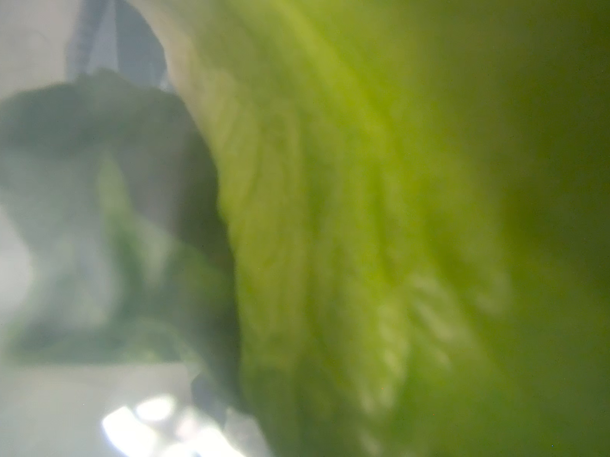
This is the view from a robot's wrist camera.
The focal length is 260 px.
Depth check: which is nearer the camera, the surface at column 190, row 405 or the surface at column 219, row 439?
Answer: The surface at column 190, row 405
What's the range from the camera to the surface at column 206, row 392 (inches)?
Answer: 3.2 inches
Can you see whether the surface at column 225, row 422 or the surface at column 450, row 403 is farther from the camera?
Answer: The surface at column 225, row 422
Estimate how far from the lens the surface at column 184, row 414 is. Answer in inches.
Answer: 2.8 inches
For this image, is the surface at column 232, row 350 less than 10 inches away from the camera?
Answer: Yes
